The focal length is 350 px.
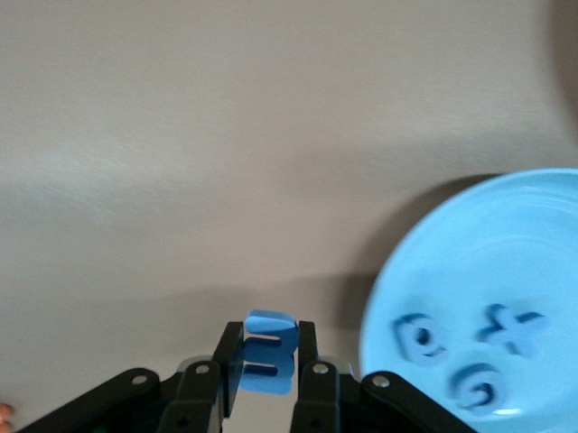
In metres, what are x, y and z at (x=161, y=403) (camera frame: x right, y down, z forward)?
(-0.040, 0.056, 0.106)

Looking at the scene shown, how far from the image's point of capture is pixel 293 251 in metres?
0.214

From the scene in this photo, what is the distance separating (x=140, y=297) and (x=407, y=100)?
0.201 m

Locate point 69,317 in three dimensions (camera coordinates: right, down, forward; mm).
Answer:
(-141, 62, 220)

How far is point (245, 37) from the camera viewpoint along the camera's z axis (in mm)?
197

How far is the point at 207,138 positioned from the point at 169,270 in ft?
0.275

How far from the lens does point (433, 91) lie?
201mm

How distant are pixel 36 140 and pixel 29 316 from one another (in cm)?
11.0

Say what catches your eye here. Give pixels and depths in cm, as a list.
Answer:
- blue letter (268, 350): 14.6 cm
- blue plate (470, 271): 21.0 cm

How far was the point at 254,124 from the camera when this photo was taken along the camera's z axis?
8.01 inches

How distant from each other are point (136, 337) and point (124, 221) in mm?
75

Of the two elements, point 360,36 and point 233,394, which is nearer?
point 233,394

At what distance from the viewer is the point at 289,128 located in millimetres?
204

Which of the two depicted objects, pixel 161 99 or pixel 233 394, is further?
pixel 161 99

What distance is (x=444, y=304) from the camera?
213 mm

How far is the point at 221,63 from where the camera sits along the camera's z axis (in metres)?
0.199

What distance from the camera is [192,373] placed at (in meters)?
0.115

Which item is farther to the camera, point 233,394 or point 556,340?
point 556,340
